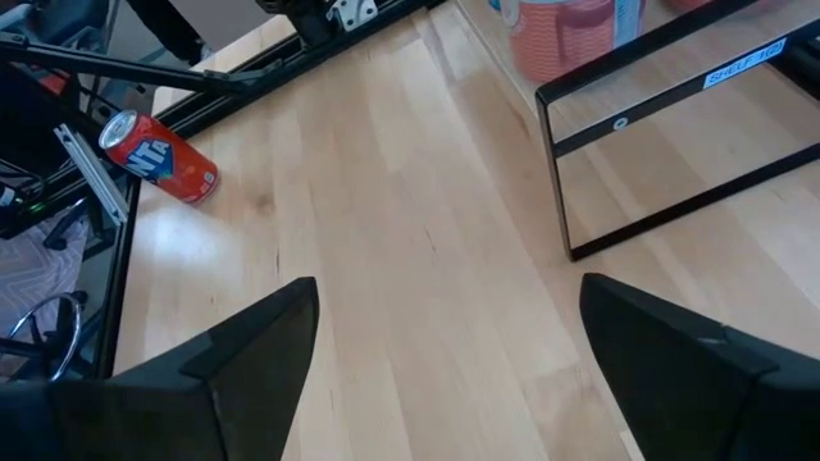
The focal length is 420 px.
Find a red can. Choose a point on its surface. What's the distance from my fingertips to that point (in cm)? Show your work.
Where the fingertips would meet: at (449, 301), depth ≈ 10.9 cm
Red can: at (144, 146), depth ≈ 45.9 cm
Ahead = object depth − fingertip depth = 45.9 − 10.9 = 35.0 cm
Right of the fingertips ≈ -30.4 cm
Down from the fingertips ≈ -11.1 cm
Total distance = √(ahead² + right² + down²) = √(35.0² + (-30.4)² + (-11.1)²) = 47.7 cm
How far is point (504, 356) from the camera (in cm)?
31.3
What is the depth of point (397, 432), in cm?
31.7
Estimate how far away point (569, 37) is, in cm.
18.9
